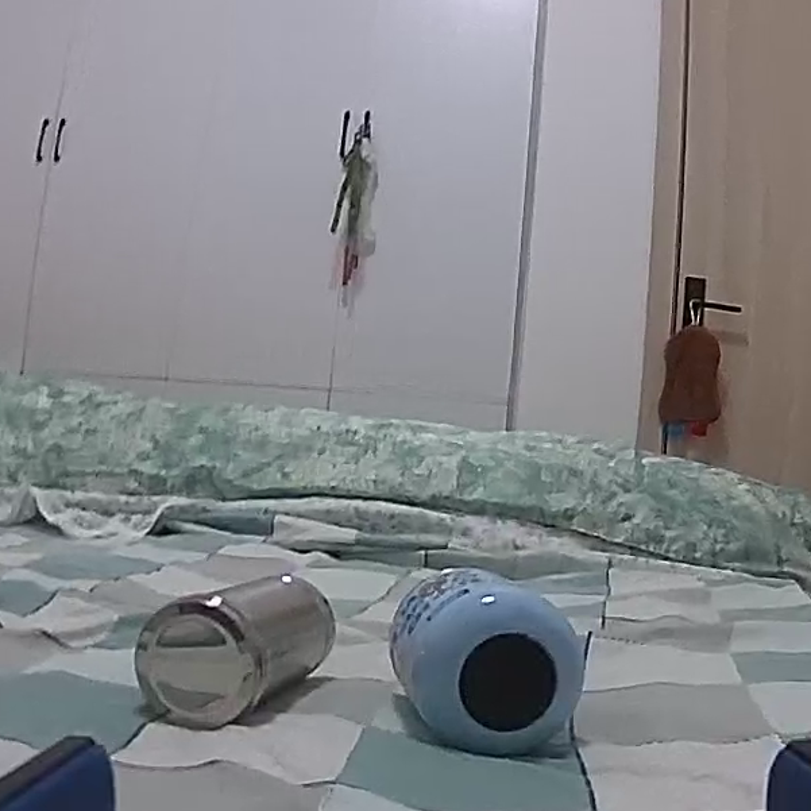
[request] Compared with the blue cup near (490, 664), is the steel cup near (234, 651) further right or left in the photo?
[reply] left
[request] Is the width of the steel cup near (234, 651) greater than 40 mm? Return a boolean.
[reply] true
